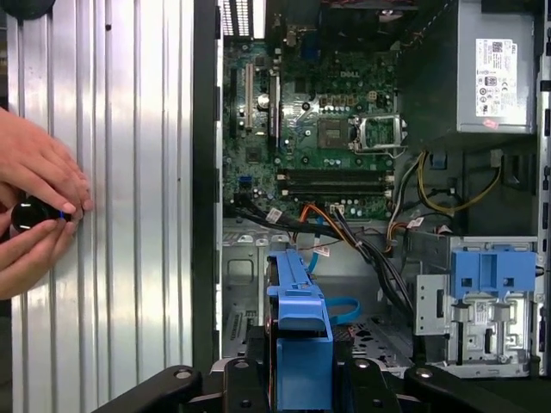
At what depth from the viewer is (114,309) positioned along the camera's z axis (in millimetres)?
483

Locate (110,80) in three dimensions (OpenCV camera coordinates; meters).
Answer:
(-0.230, -0.184, 0.480)

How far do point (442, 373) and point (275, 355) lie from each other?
0.058 m

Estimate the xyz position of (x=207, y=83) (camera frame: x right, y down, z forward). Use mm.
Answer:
(-60, -115, 310)

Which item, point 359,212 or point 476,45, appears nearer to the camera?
point 476,45

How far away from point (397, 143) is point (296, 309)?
1.255ft

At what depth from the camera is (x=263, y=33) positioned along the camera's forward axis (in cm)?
45.1

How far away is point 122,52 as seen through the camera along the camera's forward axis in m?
0.479

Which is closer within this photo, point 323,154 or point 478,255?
point 478,255

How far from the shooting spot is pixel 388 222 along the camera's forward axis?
48.7 centimetres

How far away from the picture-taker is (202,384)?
4.27 inches

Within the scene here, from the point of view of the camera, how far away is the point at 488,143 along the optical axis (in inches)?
15.37

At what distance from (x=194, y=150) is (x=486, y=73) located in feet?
0.980

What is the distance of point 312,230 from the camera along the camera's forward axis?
41.9 centimetres

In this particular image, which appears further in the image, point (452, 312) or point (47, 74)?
point (47, 74)

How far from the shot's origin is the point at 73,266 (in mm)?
480

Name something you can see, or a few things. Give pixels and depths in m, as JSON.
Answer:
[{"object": "drive cage", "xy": [482, 323], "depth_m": 0.339}]

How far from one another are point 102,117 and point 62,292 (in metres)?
0.254
